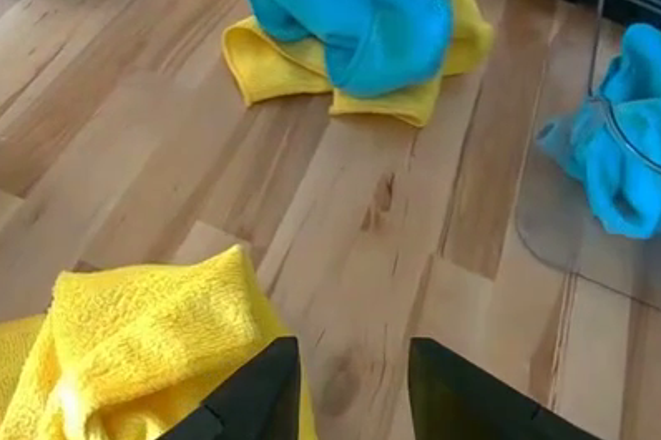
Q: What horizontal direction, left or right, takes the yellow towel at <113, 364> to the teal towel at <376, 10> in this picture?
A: right
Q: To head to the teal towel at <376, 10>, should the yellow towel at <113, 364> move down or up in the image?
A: up
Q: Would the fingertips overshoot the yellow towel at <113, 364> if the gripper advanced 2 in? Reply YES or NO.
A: NO
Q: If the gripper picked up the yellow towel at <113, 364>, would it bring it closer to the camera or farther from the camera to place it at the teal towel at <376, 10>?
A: farther
